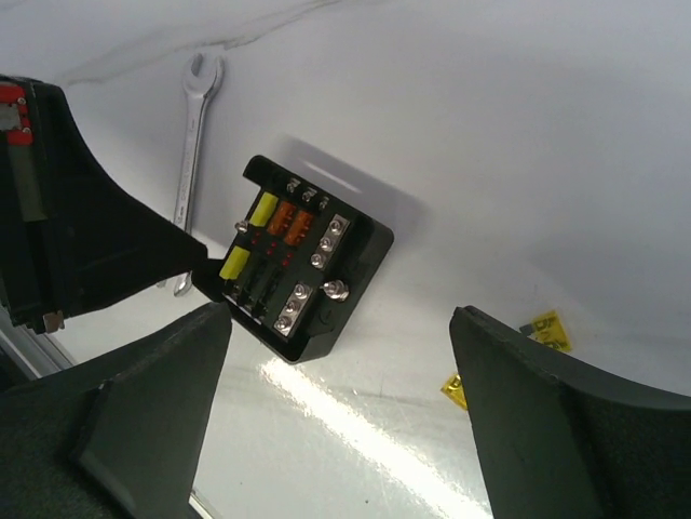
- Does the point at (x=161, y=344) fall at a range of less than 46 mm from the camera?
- No.
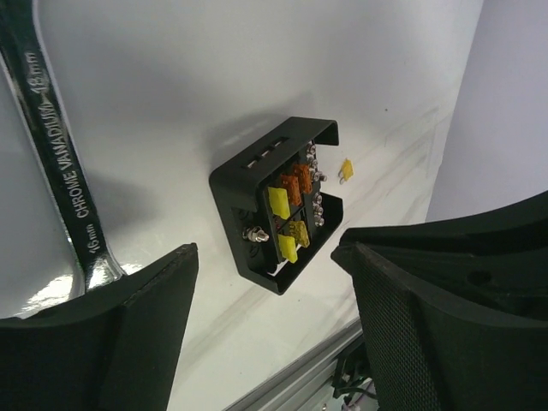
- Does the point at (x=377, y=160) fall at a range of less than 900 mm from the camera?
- Yes.
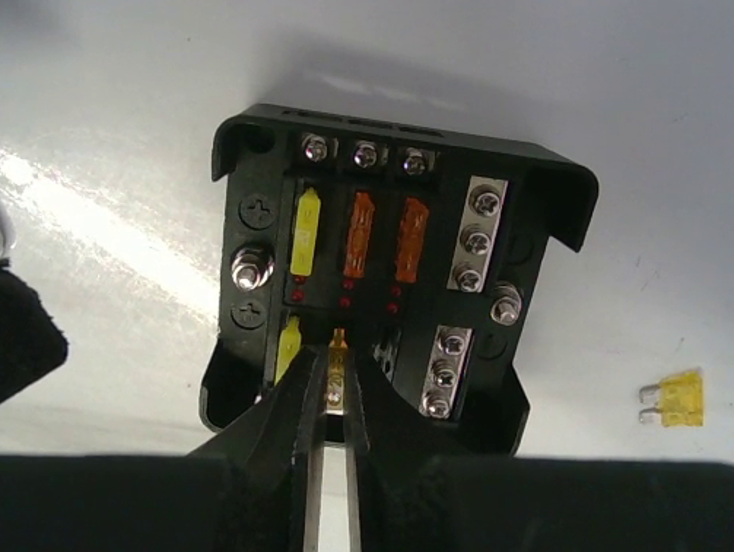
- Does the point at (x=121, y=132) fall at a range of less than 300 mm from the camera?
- Yes.
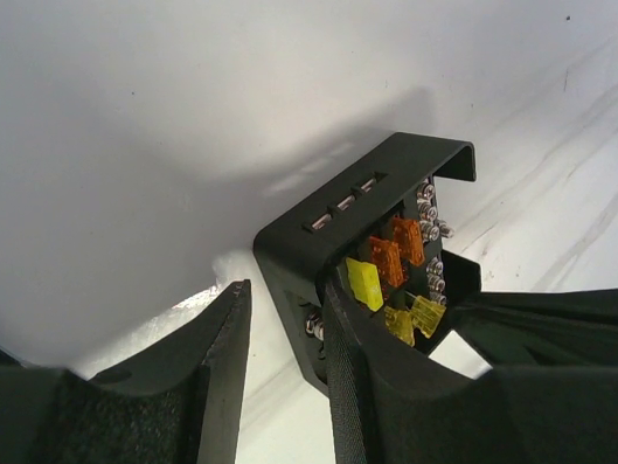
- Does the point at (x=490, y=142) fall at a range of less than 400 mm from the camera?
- Yes.
